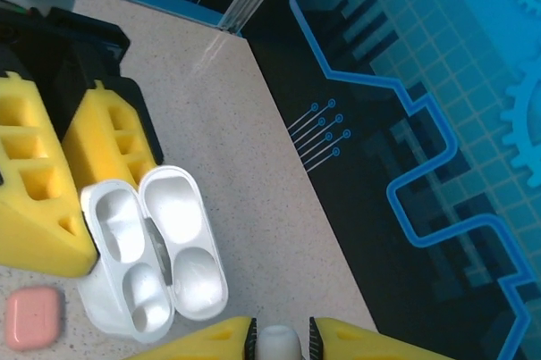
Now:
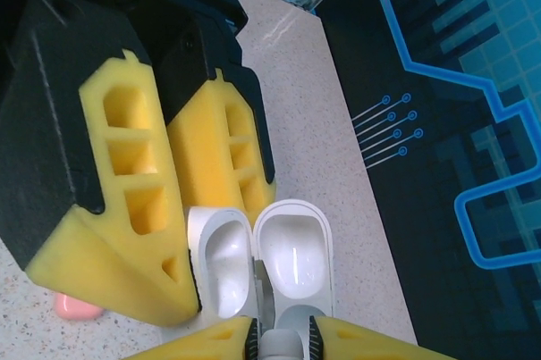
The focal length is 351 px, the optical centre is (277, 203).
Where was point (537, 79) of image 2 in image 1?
[434, 74]
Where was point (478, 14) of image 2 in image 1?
[379, 24]
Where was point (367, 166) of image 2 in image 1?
[308, 170]
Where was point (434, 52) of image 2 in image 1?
[348, 60]
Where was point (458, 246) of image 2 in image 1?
[395, 230]
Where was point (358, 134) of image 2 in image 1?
[295, 141]
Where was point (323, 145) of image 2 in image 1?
[261, 155]
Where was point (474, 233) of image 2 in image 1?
[407, 217]
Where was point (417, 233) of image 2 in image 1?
[359, 225]
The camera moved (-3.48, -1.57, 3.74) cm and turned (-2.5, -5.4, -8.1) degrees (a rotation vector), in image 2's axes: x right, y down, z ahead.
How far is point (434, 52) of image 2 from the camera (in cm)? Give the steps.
Same point in image 1: (348, 60)
Lens distortion: small
Without the rotation = (348, 60) rotated by (2.5, 5.4, 8.1) degrees = (407, 52)
Shift in x = 407 - 434 = -27 px
Pixels from centre = 407 - 277 = 130 px
Depth = (focal length * move right - pixels from centre * move ahead) / shift = (351 * (-3.48) - 130 * 3.74) / (-27) = (-1221.48 - 486.2) / (-27) = -1707.68 / (-27) = 63.2 cm
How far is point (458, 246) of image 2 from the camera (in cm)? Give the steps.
Same point in image 1: (395, 230)
Lens distortion: small
Without the rotation = (395, 230) rotated by (2.5, 5.4, 8.1) degrees = (428, 235)
Shift in x = 428 - 458 = -30 px
Pixels from centre = 428 - 277 = 151 px
Depth = (focal length * move right - pixels from centre * move ahead) / shift = (351 * (-3.48) - 151 * 3.74) / (-30) = (-1221.48 - 564.74) / (-30) = -1786.22 / (-30) = 59.5 cm
